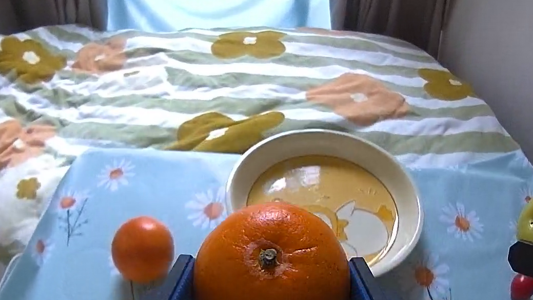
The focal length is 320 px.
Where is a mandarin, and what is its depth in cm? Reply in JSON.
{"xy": [141, 243], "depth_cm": 24.7}
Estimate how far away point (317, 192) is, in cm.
34.7
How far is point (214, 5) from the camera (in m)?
1.363
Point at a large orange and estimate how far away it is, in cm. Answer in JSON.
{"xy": [273, 269], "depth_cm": 9.3}
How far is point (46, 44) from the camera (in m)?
0.985
